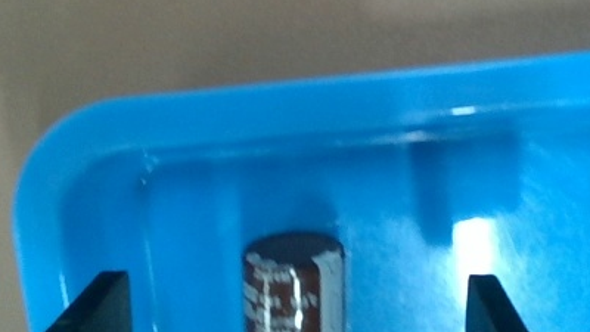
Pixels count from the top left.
Query: What's the straight-line gap from fingertip to the capacitor (centimetres)?
Result: 1.1cm.
